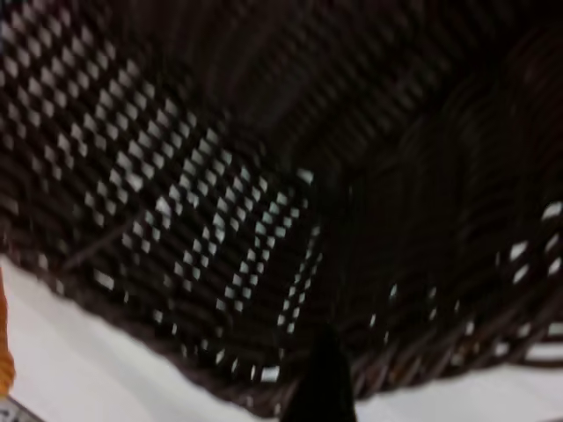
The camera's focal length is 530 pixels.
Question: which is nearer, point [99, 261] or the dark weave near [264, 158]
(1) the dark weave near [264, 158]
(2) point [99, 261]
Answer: 2

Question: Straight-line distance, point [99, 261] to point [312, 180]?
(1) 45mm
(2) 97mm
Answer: 2

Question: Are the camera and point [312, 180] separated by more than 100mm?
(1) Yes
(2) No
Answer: 1

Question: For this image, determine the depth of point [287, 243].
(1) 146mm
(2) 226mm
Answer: 2

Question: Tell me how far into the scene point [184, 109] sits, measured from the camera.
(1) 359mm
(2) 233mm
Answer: 2

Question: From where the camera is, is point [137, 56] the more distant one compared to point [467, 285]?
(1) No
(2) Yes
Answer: 2

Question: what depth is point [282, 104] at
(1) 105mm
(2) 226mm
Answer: 2

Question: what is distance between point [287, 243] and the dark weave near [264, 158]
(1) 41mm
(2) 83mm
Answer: 1

